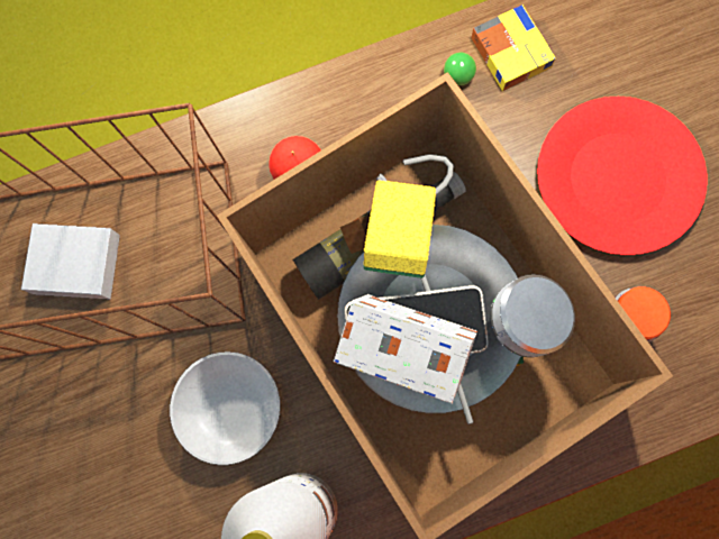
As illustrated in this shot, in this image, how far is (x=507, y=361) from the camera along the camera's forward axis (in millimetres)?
822

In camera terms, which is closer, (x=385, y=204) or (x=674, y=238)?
(x=385, y=204)

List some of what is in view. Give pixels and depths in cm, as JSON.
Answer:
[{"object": "bowl", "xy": [225, 408], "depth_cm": 91.2}, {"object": "box", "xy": [406, 347], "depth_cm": 71.6}, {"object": "sponge", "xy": [399, 229], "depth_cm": 78.0}, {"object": "ball", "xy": [461, 67], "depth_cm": 95.7}]

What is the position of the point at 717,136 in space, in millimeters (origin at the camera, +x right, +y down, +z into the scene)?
(471, -175, 964)

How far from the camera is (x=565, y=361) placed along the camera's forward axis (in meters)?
0.907

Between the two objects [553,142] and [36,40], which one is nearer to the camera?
[553,142]

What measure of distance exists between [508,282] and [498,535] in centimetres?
82.5

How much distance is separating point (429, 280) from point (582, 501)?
2.761 feet

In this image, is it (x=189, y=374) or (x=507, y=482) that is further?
(x=189, y=374)

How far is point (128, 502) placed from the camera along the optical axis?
897 mm

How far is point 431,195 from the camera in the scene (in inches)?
31.88

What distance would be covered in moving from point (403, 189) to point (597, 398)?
343 millimetres

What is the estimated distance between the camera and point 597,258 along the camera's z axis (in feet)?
3.072

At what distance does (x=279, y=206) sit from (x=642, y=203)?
18.37 inches

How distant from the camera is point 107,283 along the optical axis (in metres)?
0.939

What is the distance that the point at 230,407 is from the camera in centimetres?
91.2

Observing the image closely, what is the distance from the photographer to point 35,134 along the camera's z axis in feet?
5.521

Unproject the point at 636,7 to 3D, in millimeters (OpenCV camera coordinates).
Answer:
(381, -361, 1009)
